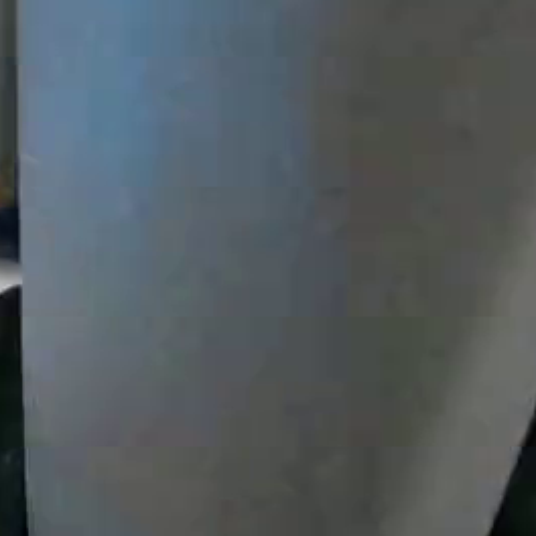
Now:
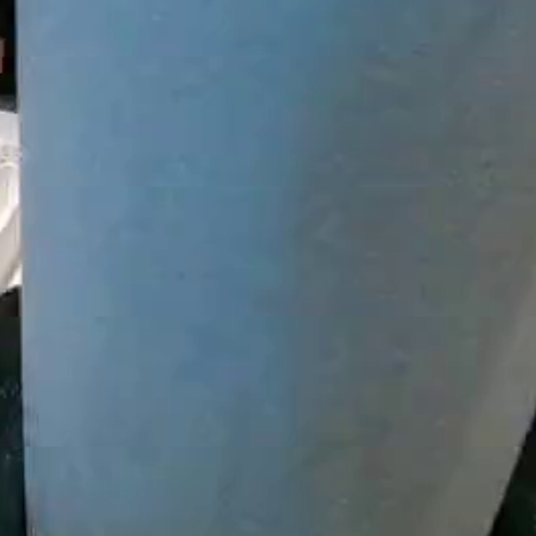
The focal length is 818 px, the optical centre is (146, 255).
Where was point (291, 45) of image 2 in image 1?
out of view
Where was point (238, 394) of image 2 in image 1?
out of view
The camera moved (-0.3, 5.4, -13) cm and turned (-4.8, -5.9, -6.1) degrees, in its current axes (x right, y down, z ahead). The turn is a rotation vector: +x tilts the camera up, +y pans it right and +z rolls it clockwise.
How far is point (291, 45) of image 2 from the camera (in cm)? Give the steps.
Match in image 1: out of view, so can't triangulate
Depth by eye ≈ 4.9 cm
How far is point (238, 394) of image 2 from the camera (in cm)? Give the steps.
Match in image 1: out of view, so can't triangulate
Depth by eye ≈ 5.8 cm
